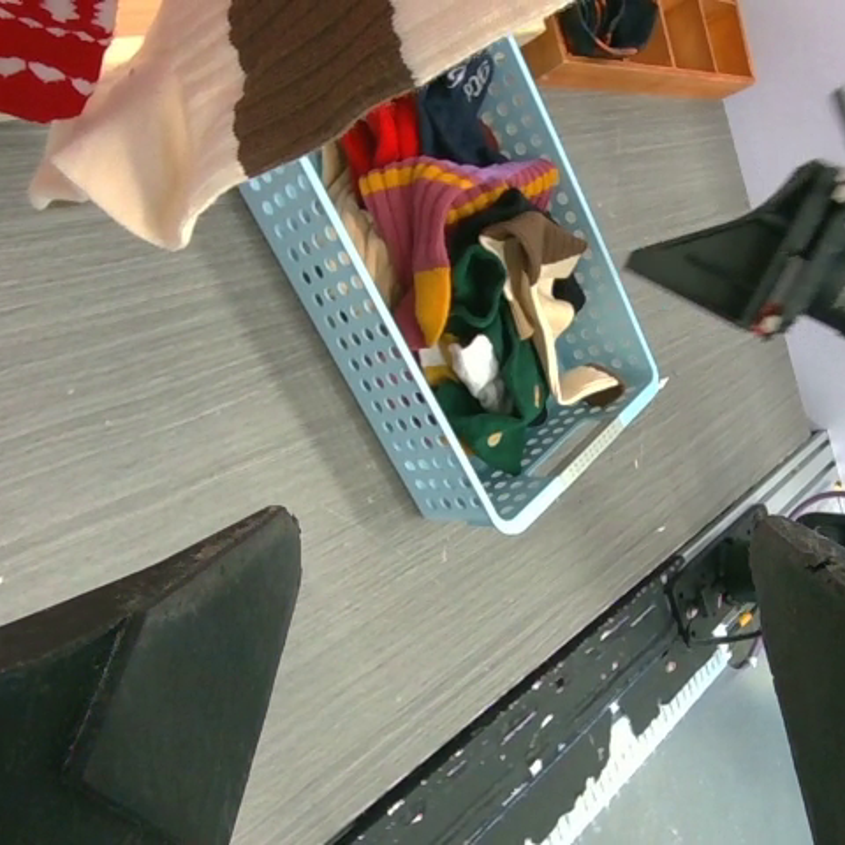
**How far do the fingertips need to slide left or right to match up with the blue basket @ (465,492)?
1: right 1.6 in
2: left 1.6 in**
2: left 1.6 in

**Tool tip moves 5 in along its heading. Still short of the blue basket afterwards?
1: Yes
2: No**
1: Yes

